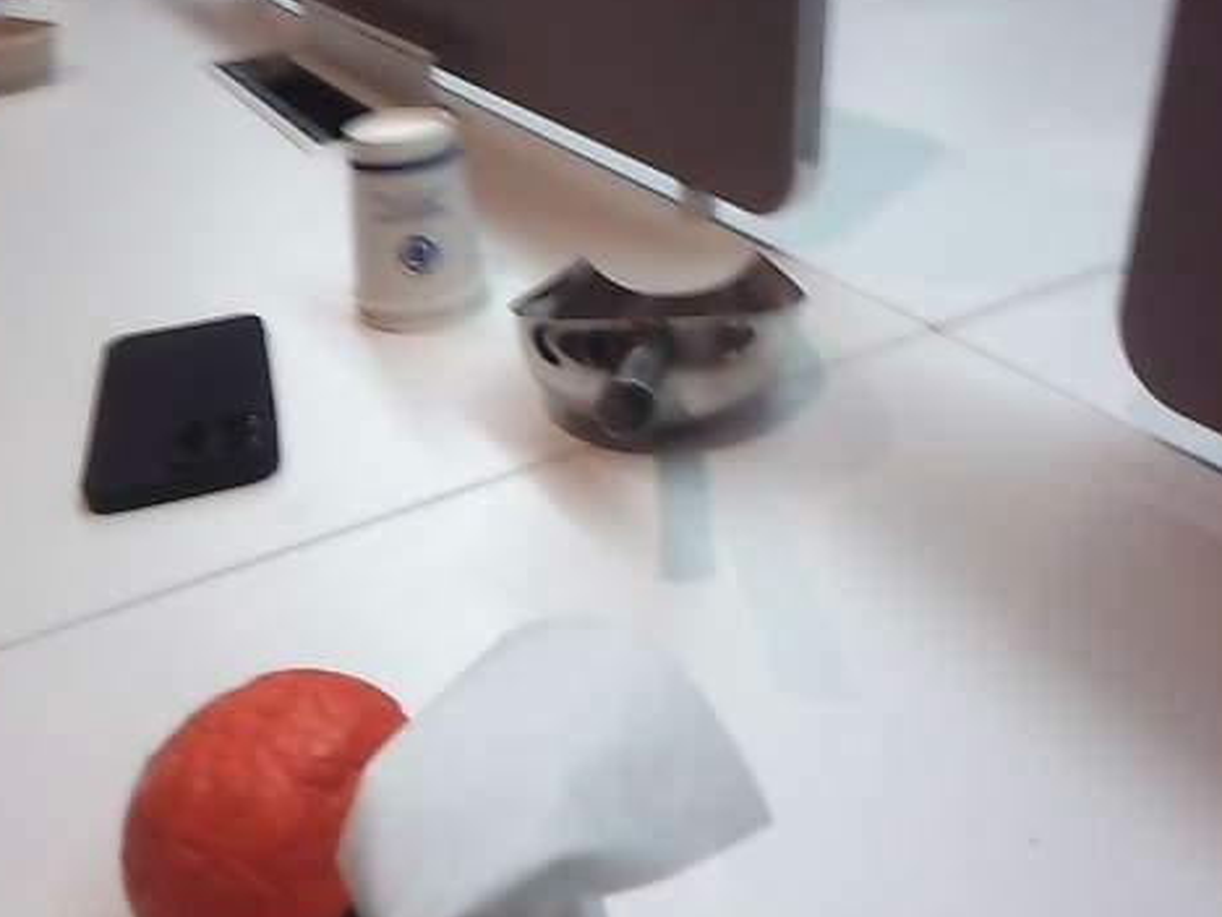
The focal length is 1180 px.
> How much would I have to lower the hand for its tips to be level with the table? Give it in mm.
175 millimeters
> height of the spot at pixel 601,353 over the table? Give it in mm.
44 millimeters
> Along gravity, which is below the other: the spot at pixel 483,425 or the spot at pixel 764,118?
the spot at pixel 483,425
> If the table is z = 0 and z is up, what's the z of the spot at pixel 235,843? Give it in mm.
63 millimeters
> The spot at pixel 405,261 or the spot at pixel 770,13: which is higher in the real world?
the spot at pixel 770,13
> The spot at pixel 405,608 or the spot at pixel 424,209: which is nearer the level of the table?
the spot at pixel 405,608
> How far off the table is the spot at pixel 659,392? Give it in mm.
34 millimeters
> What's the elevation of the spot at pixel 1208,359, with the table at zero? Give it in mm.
47 millimeters
